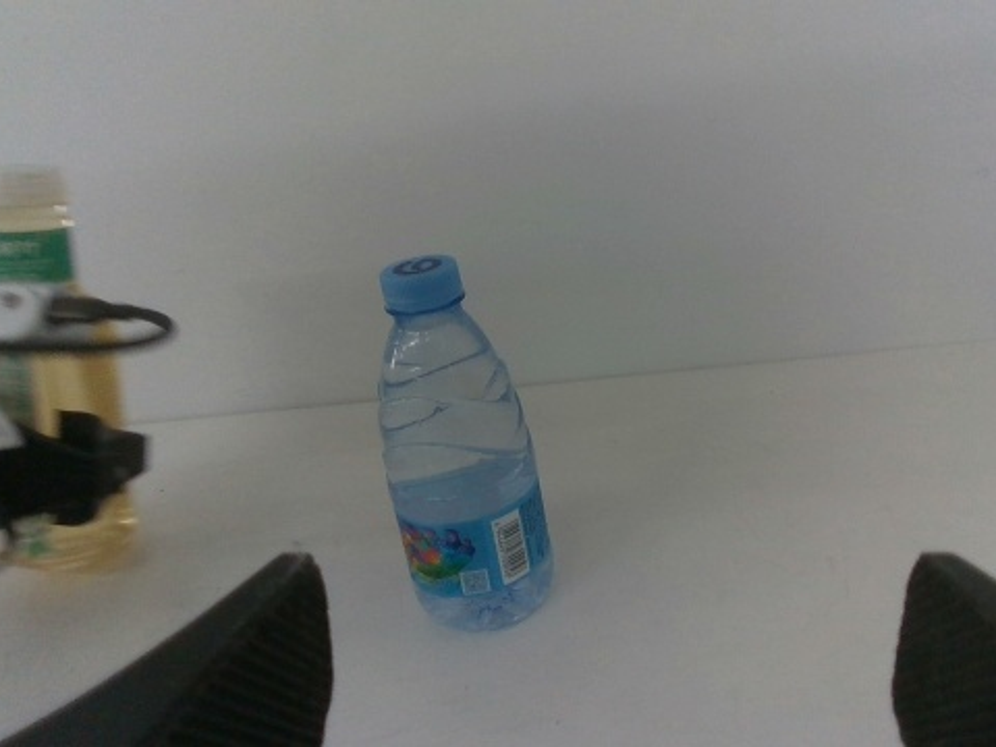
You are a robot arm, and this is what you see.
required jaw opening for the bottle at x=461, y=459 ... 6.1 cm
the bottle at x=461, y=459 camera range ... 38.3 cm
